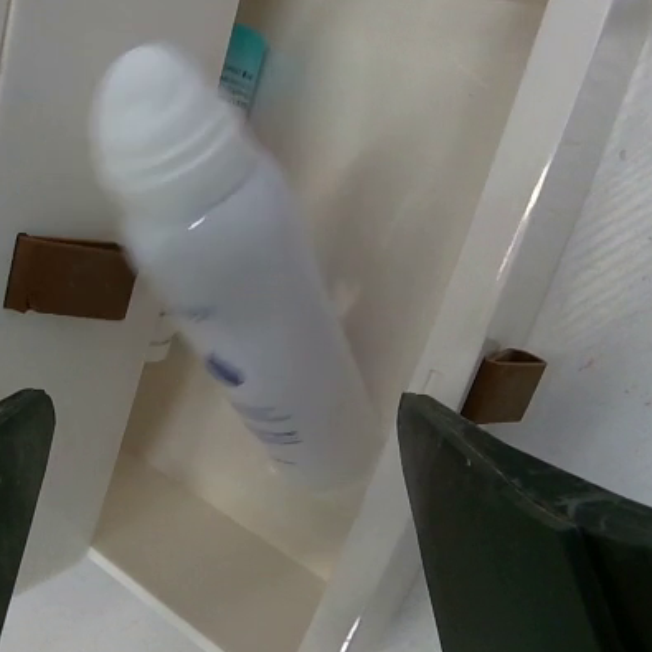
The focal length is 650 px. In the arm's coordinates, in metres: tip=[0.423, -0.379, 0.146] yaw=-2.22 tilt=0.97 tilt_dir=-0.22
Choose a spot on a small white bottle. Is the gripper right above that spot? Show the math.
Small white bottle: at (259, 309)
Spot straight below the gripper: (296, 388)
Error right in the picture ≈ -0.003 m
Error up in the picture ≈ 0.022 m
Picture right, in the arm's axes = (cos(yaw), sin(yaw)) = (cos(-2.22), sin(-2.22)) = (-0.605, -0.797)
Picture up, in the arm's axes = (-sin(yaw), cos(yaw)) = (0.797, -0.605)
Move = error right × picture right + error up × picture up = -0.003 × (-0.605, -0.797) + 0.022 × (0.797, -0.605) = (0.019, -0.011) m
New position = tip + move = (0.423, -0.379) + (0.019, -0.011) = (0.442, -0.390) m
Length of the move = √(0.019² + (-0.011)²) = 0.022 m
Lined up (within 0.02 m)? 0.022 ≥ 0.02, so no
